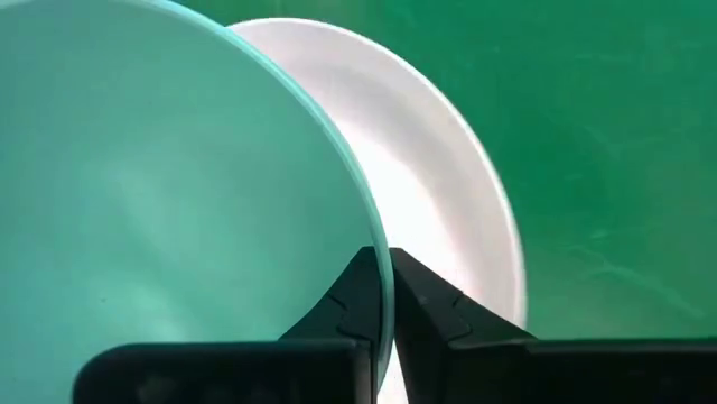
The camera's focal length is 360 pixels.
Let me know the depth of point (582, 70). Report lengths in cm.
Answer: It's roughly 14.8 centimetres from the lens.
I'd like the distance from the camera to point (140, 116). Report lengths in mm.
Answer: Estimated at 116 millimetres.
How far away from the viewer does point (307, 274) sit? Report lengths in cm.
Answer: The depth is 12.1 centimetres.
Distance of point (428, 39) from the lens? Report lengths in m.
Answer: 0.168 metres, roughly.
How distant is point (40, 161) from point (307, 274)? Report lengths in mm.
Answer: Best guess: 96 millimetres.
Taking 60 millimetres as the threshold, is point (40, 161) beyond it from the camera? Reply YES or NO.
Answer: YES
